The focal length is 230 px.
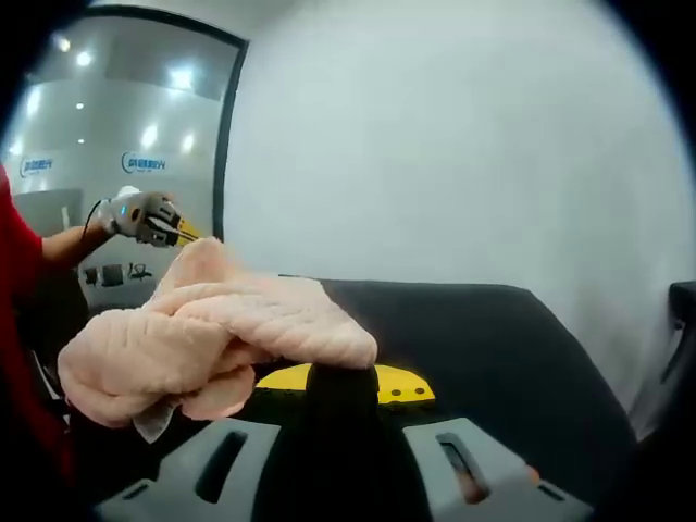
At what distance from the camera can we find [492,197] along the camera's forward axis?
475mm

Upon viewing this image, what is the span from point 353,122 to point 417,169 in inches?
10.66

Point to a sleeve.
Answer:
(16, 282)

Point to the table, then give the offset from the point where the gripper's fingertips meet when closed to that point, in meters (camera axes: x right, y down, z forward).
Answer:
(468,337), offset (0.128, 0.034, 0.101)

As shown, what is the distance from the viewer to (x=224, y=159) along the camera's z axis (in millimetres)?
1035

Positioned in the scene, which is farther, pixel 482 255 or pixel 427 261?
pixel 427 261

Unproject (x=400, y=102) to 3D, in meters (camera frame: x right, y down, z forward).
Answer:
(0.162, -0.474, 0.561)

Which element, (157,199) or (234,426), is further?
(157,199)

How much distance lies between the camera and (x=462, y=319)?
28.9cm

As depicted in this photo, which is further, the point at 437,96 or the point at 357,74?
the point at 357,74

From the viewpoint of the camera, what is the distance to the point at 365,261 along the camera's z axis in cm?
68.6

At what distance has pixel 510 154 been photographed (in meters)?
0.426

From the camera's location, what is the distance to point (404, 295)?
461 mm

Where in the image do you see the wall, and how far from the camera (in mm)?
(457, 141), 499 mm

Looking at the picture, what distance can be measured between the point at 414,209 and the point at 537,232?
0.341 meters

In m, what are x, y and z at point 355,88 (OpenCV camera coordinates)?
(0.028, -0.588, 0.628)

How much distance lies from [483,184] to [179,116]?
134.8cm

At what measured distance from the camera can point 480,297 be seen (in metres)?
0.390

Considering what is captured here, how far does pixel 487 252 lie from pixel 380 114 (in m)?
0.507

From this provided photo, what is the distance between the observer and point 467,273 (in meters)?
0.534
